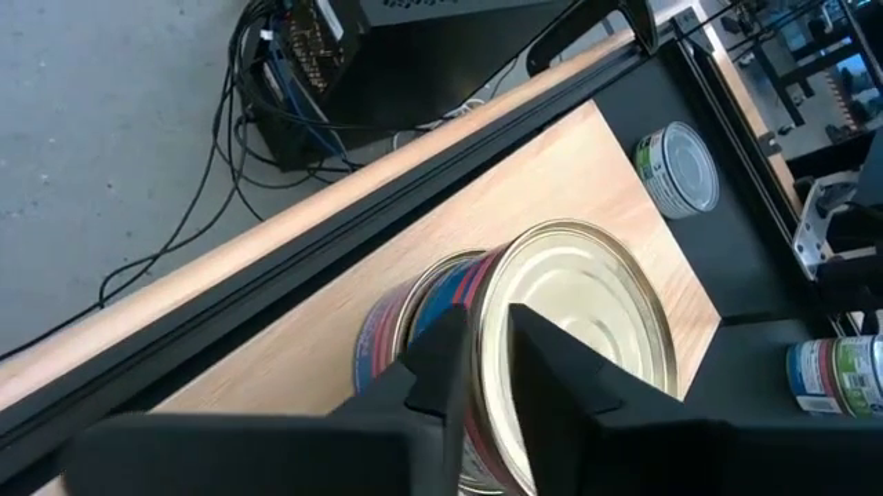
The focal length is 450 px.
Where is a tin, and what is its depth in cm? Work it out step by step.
Pixel: (672, 157)
Opposite edges: (658, 131), (699, 213)
Apparent span = √((699 - 658)² + (213 - 131)²) = 92 px
Physical span ≈ 8.1 cm
Distance from the camera = focal length · physical span / apparent span = 450 · 8.1 / 92 = 39.6 cm
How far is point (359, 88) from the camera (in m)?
0.808
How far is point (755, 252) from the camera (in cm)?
50.7
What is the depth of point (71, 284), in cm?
78.9
